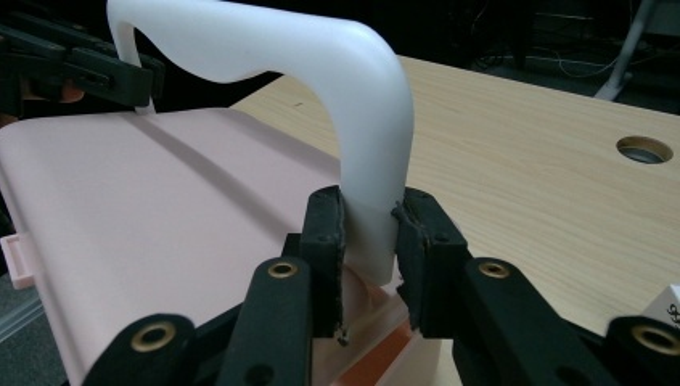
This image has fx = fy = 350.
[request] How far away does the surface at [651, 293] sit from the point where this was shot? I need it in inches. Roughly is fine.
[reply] ~11 inches.
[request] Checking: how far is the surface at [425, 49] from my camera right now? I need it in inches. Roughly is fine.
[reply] ~62 inches.
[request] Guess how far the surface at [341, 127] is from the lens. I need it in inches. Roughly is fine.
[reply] ~3 inches.
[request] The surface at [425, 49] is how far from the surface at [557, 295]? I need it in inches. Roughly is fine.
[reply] ~59 inches.
